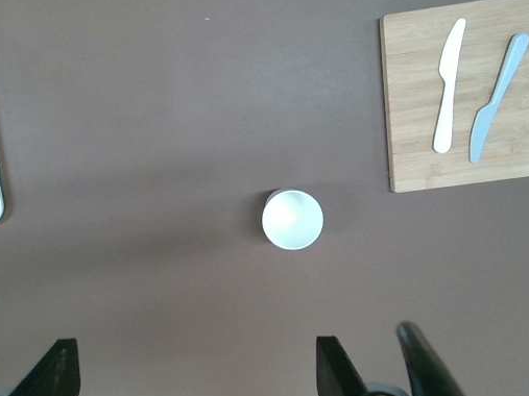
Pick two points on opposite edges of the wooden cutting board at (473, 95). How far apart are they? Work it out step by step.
Real span: about 23.9 cm
Edges: (465, 3), (481, 181)
Span in the image = sqrt((481 - 465)^2 + (181 - 3)^2) = 179 px
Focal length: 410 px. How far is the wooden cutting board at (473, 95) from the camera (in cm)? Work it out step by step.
Distance from the camera = focal length * real span / span in the image = 410 * 23.9 / 179 = 54.7 cm
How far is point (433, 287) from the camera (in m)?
0.604
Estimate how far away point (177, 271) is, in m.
0.610
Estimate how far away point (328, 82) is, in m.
0.556
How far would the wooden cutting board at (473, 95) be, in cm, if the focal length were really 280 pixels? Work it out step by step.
Distance from the camera = focal length * real span / span in the image = 280 * 23.9 / 179 = 37.4 cm
